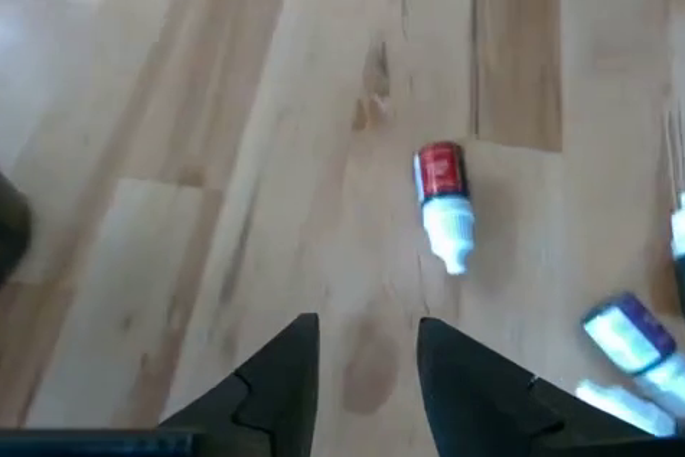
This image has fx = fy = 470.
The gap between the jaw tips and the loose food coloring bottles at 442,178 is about 8.6 cm.
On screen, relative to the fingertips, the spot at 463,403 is lower.
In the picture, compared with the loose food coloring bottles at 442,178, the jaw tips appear lower.
